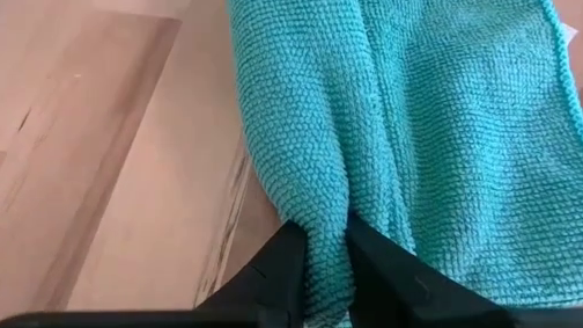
| the surface at (508, 289) camera range | 108 millimeters |
| depth of the surface at (360, 181) | 104 millimeters |
| the surface at (507, 145) depth (from camera) | 127 millimeters |
| the surface at (422, 73) / the surface at (360, 181) distance | 56 millimeters |
| distance camera to the surface at (422, 73) | 135 millimeters |
| the surface at (508, 289)–the surface at (463, 205) distance | 27 millimeters |
